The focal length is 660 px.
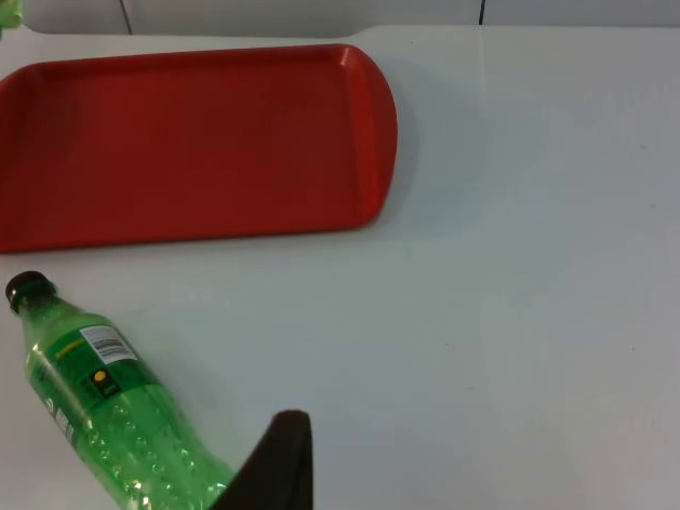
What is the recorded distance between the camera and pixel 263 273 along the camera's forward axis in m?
0.501

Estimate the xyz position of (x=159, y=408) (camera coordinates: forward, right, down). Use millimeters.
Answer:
(378, -104, 89)

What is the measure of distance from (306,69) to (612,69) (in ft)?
0.984

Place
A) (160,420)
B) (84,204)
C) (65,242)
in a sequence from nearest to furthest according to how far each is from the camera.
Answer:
(160,420) → (65,242) → (84,204)

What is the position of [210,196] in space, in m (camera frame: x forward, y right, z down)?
(0.556, -0.109, -0.049)

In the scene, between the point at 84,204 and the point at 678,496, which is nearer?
the point at 678,496

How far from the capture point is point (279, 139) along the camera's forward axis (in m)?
0.601

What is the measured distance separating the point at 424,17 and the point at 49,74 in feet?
1.282

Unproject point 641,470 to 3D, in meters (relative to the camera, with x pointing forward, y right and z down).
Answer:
(0.388, 0.178, 0.127)

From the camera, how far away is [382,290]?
0.486m

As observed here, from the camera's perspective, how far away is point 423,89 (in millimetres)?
648

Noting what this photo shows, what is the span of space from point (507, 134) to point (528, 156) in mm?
33

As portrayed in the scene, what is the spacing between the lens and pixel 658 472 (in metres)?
0.387

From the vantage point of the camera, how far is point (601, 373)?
433mm

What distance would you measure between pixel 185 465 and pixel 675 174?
0.449 meters

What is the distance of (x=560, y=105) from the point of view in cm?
62.1

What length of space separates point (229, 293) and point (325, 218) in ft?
0.329

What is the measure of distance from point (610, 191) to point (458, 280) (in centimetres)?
15.9

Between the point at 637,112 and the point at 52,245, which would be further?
the point at 637,112

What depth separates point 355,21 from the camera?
73.0 centimetres

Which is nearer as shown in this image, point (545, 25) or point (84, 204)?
point (84, 204)

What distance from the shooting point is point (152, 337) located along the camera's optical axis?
467mm

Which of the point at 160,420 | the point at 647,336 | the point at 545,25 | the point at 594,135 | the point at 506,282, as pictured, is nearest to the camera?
the point at 160,420
